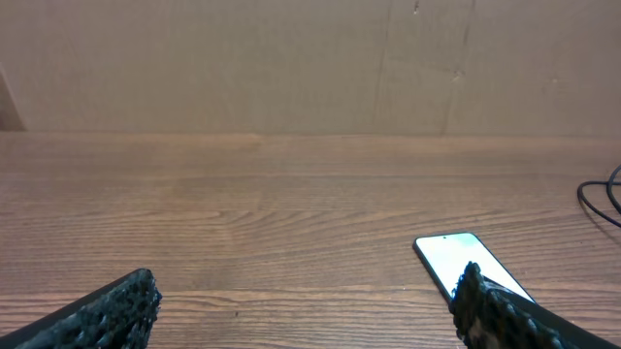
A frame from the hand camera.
- Say whether the arm needs to shift left or right to align with the phone.
= right
- If the end effector travels 30 cm straight along where it's pointed, does it stop short of the phone?
= no
